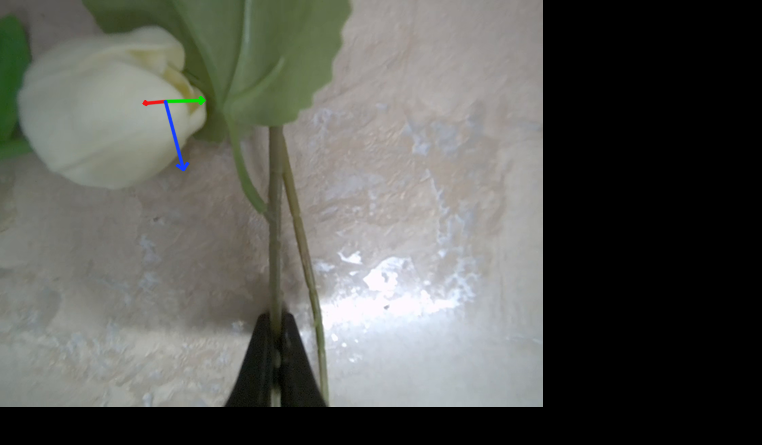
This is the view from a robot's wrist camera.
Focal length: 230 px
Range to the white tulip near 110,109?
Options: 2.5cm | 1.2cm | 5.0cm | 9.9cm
5.0cm
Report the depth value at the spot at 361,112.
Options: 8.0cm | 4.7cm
8.0cm
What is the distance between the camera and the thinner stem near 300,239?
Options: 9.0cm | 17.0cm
9.0cm
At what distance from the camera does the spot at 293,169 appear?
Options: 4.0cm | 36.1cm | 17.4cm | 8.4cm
8.4cm
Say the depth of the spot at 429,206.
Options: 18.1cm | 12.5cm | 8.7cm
8.7cm
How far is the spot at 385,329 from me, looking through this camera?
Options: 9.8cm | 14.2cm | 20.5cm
9.8cm
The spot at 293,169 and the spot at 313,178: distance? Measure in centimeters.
0.8cm
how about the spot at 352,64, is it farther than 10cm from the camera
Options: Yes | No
No
